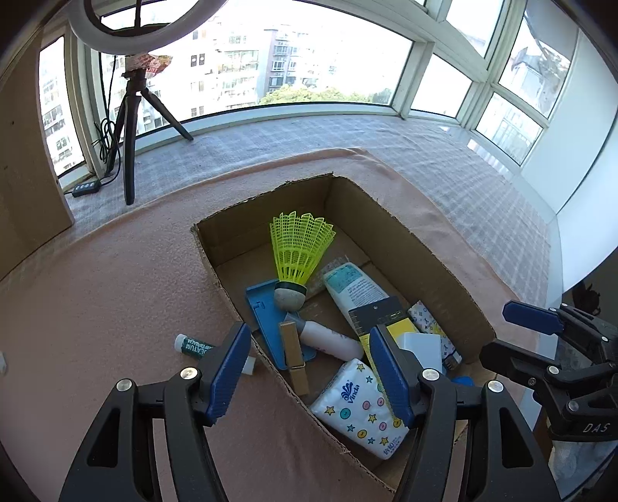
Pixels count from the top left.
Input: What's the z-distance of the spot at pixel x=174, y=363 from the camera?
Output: 16.8 centimeters
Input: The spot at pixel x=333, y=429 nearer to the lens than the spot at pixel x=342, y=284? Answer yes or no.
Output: yes
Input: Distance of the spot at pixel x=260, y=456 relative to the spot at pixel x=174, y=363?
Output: 10.6 centimeters
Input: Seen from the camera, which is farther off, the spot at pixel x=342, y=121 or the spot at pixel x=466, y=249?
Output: the spot at pixel x=342, y=121
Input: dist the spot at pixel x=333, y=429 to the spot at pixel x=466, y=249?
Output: 32.8 centimeters
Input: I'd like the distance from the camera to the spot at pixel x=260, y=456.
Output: 13.9 centimeters
